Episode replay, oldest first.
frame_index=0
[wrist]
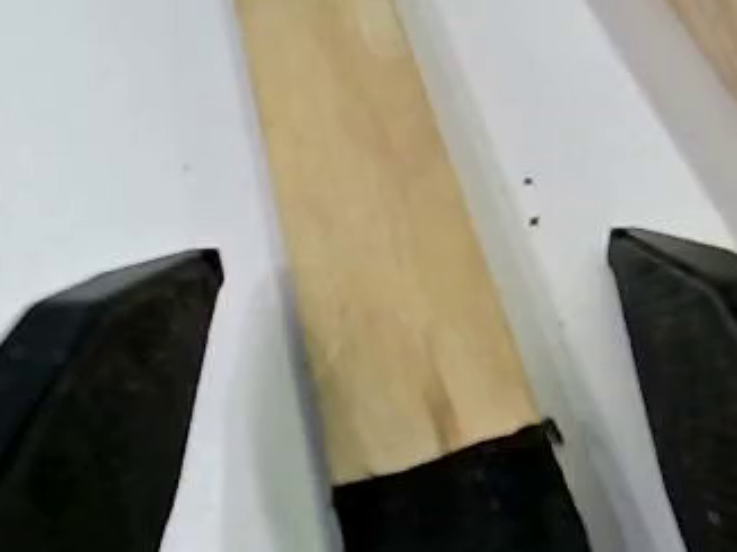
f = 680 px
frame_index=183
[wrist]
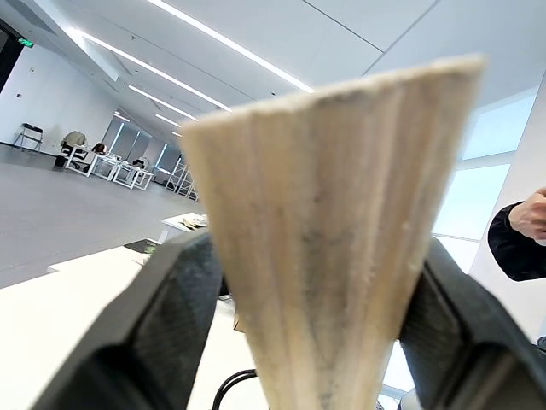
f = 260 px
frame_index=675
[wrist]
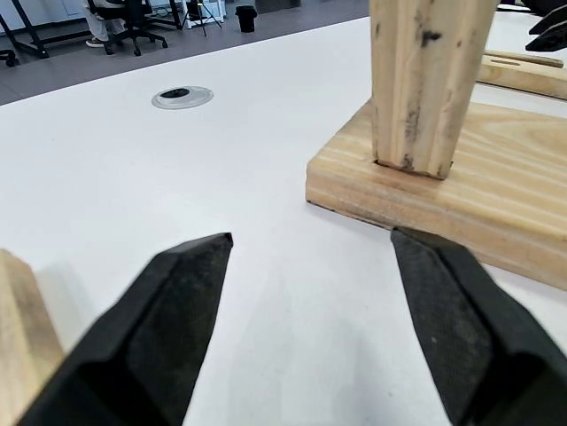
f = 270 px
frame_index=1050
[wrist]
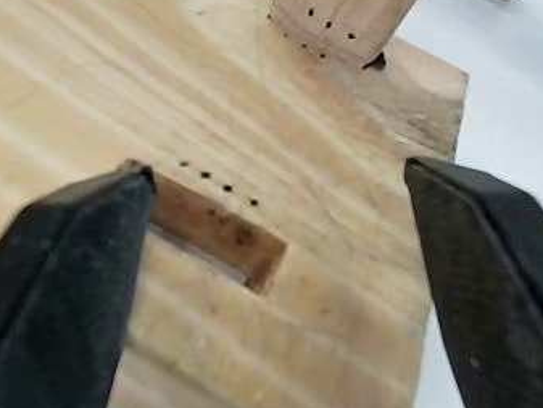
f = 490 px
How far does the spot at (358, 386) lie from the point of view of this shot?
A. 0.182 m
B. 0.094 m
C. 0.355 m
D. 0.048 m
B
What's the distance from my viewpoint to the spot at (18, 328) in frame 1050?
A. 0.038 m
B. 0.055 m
B
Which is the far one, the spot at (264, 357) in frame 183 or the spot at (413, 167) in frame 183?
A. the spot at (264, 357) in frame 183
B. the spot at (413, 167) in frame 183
A
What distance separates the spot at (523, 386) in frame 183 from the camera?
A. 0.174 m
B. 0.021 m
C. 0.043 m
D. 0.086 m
C
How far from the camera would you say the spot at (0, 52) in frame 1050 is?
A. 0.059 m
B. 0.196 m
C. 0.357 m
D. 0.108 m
D
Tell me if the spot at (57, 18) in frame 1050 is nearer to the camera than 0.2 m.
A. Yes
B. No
A
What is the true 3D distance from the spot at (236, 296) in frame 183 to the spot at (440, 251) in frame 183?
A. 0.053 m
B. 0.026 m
A
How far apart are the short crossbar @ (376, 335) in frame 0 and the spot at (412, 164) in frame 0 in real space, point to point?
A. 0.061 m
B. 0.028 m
B
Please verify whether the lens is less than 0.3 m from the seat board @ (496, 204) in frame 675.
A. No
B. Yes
B
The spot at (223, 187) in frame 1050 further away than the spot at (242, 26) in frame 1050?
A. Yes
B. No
B
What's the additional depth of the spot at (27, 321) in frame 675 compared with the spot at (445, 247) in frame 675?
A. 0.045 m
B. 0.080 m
A
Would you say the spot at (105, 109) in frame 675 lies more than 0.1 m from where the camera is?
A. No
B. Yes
B
